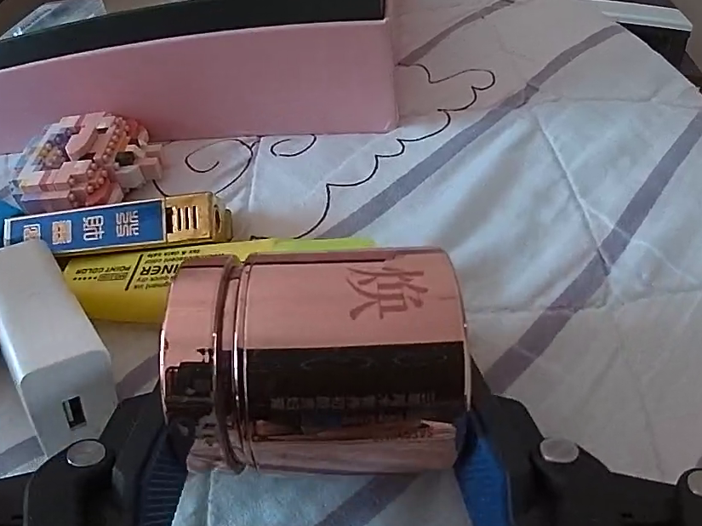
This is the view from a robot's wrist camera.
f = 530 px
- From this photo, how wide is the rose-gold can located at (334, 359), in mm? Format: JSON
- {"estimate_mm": 54}
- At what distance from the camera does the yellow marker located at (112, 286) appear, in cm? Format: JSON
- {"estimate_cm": 14.7}
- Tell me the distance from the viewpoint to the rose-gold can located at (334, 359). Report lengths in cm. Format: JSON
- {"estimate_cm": 8.7}
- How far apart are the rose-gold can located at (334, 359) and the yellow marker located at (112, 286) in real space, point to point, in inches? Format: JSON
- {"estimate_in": 3.5}
